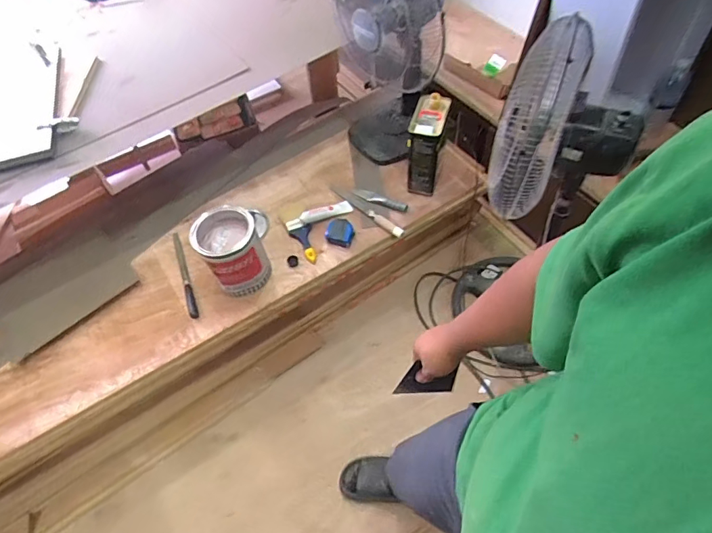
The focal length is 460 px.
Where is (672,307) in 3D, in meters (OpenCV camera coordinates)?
(0.136, 0.018, 0.200)

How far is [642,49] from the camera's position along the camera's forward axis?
1.068 m

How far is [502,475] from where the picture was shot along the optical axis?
360 mm

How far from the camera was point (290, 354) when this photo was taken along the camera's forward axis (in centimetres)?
145.3

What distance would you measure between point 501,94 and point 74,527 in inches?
65.70

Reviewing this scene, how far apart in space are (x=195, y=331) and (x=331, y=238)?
436 mm

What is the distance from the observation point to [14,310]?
1.253 m

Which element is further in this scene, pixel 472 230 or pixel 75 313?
pixel 472 230

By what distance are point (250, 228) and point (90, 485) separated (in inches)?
31.91

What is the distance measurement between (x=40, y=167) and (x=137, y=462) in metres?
0.847

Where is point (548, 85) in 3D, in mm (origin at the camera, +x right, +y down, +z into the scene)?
(319, -300, 769)

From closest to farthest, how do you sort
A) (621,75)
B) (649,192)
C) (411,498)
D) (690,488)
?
(690,488)
(649,192)
(411,498)
(621,75)

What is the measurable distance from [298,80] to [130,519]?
1.820m

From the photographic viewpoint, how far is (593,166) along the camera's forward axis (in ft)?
2.912

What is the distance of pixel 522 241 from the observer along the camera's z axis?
1.582 metres

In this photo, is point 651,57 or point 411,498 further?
point 651,57

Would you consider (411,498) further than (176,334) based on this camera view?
No

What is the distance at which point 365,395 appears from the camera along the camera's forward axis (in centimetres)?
138.8

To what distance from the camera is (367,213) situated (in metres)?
1.347

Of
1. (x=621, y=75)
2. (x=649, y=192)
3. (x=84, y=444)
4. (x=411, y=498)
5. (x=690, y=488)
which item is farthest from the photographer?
(x=84, y=444)

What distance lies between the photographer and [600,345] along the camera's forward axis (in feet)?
0.758

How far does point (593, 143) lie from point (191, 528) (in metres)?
1.324

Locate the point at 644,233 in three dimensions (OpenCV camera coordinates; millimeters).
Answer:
(135, -15, 216)
